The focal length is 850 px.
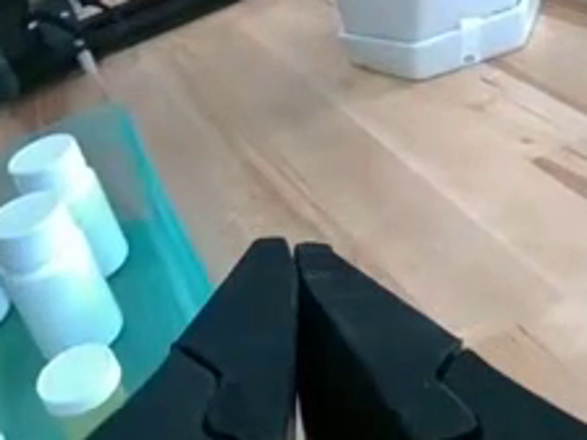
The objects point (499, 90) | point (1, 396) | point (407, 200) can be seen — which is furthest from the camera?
point (499, 90)

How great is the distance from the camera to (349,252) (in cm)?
40.3

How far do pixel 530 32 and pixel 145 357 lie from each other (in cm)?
32.3

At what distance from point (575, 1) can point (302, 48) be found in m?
0.189

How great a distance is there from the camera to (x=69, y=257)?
370 millimetres

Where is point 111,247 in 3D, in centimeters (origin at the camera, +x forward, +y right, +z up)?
(43.3, -9.4, -1.4)

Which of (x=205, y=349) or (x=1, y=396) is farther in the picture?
(x=1, y=396)

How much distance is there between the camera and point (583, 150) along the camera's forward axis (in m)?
0.421

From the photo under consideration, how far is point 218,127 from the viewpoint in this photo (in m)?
0.551

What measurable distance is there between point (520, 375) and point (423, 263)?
7.9 cm

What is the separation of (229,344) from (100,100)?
0.602 meters

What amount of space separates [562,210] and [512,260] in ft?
0.130

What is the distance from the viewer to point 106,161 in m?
0.442

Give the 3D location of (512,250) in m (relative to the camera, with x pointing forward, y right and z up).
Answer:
(0.375, 0.092, -0.012)

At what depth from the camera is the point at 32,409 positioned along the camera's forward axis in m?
0.368

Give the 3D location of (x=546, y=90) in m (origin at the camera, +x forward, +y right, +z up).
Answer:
(0.479, 0.139, 0.073)

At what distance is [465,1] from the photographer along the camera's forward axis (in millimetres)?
501

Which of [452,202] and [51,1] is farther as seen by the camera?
[51,1]

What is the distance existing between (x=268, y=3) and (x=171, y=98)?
0.541 feet

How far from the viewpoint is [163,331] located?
0.391 meters

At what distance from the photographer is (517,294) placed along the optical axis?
35.1 centimetres

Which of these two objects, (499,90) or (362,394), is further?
(499,90)

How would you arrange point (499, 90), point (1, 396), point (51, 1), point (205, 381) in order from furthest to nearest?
point (51, 1) → point (499, 90) → point (1, 396) → point (205, 381)
